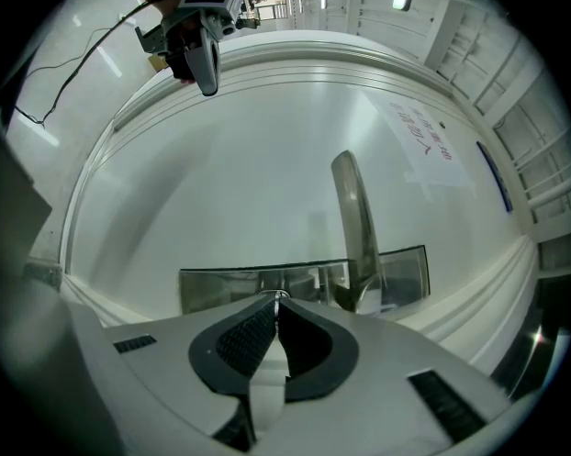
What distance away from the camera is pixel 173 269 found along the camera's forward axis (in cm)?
15.9

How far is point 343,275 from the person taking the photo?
142 millimetres

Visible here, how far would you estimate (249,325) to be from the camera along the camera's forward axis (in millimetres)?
65

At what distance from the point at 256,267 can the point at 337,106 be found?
1.111ft

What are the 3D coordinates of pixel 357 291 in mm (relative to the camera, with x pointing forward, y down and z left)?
(85, 44, -50)

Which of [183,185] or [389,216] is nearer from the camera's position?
[389,216]

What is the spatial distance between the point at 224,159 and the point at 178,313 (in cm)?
24.0

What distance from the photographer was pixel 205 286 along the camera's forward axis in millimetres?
147

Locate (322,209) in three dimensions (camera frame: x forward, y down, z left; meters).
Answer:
(0.170, -0.023, -0.047)

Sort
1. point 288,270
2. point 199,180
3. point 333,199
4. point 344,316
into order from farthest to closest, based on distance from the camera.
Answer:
point 199,180 > point 333,199 > point 288,270 > point 344,316

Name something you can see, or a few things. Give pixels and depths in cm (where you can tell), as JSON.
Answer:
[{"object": "key", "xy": [281, 295]}, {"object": "lock plate", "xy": [220, 283], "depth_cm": 14.7}, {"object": "door handle", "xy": [356, 226], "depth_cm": 9.3}]

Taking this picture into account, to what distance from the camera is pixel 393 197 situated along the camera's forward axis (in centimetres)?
16.8

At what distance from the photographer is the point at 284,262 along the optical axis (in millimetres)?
155

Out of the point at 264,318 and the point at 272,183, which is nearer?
the point at 264,318

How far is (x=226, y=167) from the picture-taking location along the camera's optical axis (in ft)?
0.646

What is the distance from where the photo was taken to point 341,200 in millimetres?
107

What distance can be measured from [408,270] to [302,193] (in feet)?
0.555

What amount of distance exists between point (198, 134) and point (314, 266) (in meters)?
0.329
